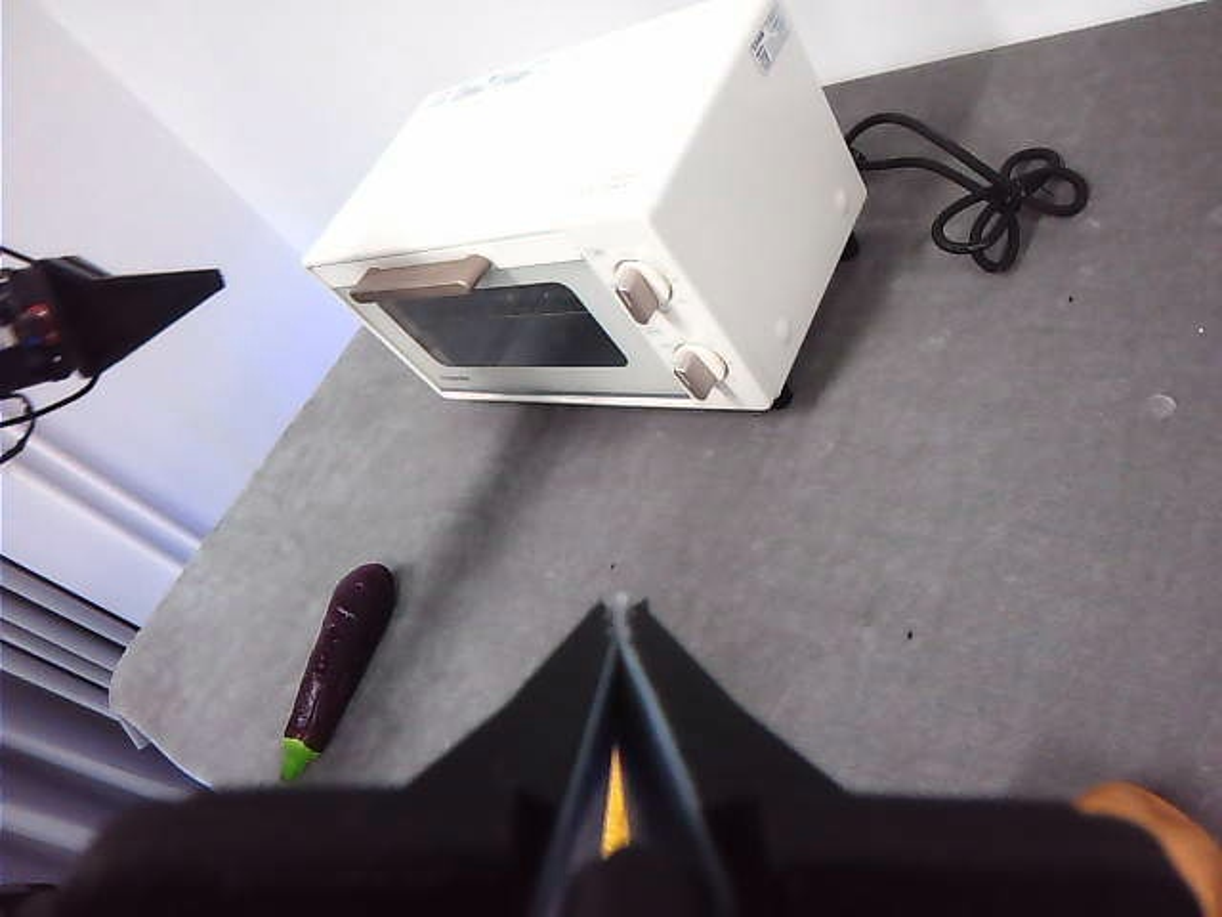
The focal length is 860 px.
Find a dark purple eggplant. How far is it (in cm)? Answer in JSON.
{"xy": [338, 660], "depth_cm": 64.7}
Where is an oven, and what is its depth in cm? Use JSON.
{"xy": [611, 230], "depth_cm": 46.1}
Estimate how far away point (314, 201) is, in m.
1.335
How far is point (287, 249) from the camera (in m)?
1.545
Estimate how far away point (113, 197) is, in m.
1.338
